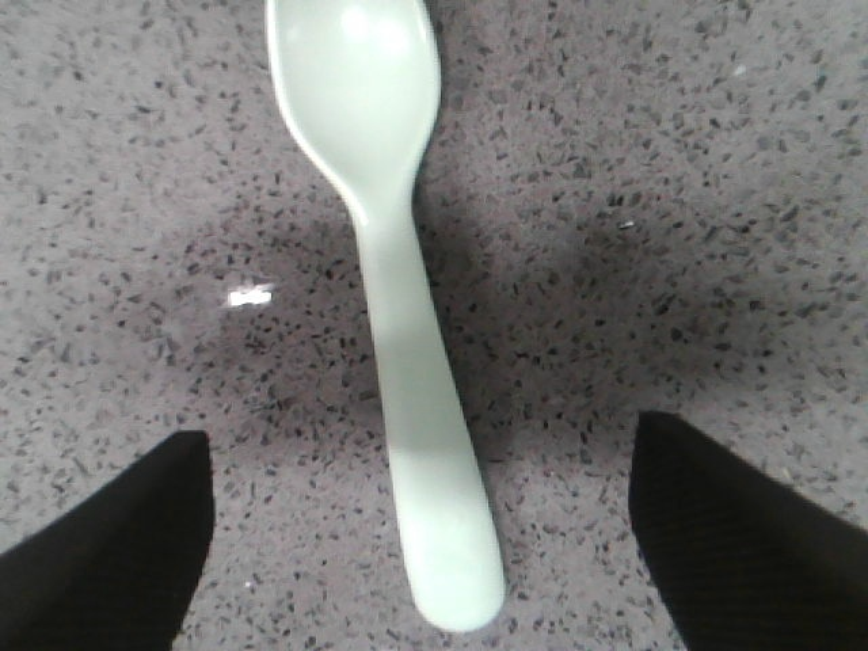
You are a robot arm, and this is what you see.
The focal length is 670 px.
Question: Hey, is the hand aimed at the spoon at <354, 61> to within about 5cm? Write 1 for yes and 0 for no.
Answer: 0

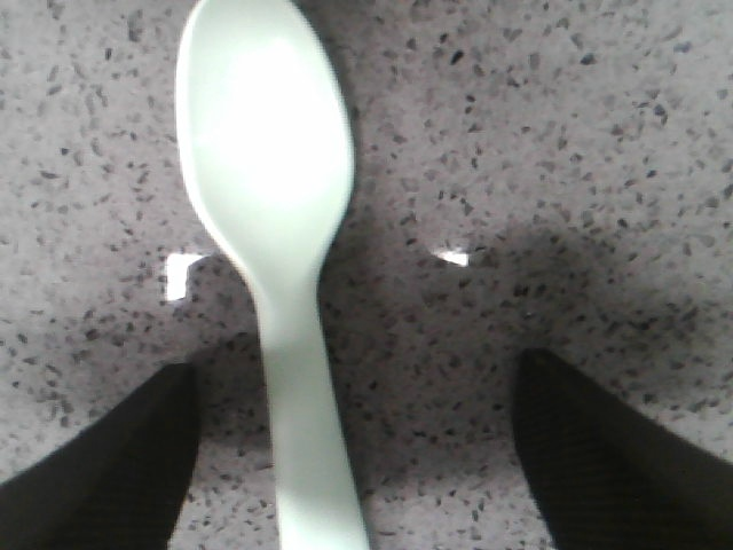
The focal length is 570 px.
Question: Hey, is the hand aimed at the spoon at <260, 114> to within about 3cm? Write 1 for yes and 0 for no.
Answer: 0

